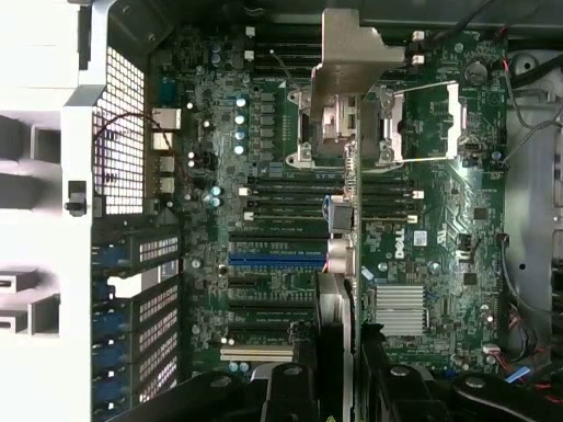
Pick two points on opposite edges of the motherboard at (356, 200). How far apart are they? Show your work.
Real size ~ 29.9 cm
Edges: (163, 201), (503, 200)
Size in the image = sqrt((503 - 163)**2 + (201 - 200)**2) = 340 px
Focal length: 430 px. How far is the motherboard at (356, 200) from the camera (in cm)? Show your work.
Depth = focal length * real size / size in the image = 430 * 29.9 / 340 = 37.8 cm
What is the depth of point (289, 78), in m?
0.381
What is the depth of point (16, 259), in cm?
39.7
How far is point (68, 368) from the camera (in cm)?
23.3
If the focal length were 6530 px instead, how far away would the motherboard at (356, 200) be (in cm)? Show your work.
Depth = focal length * real size / size in the image = 6530 * 29.9 / 340 = 574.3 cm
